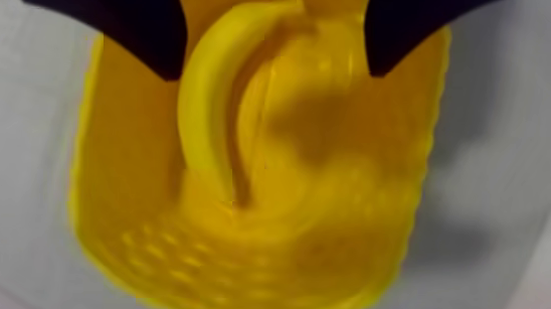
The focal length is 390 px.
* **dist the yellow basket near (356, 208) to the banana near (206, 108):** 13.5 cm
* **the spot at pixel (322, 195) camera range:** 29.8 cm
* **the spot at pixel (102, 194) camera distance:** 21.2 cm
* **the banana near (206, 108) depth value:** 29.2 cm
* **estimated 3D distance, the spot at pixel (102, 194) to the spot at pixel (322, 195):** 16.2 cm
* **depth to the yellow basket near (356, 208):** 27.7 cm
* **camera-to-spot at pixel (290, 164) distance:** 30.0 cm
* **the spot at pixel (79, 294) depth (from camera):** 33.5 cm
